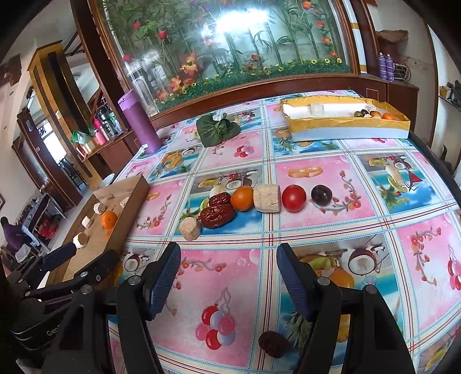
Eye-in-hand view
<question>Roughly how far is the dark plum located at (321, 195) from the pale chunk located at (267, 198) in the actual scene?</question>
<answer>0.066 m.</answer>
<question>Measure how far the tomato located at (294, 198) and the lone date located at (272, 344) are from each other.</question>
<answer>0.153 m.</answer>
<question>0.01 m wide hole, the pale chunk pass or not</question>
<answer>No.</answer>
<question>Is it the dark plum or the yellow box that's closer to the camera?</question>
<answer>The dark plum.</answer>
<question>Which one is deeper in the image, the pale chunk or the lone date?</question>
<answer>The pale chunk.</answer>
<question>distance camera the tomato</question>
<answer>0.190 m.</answer>
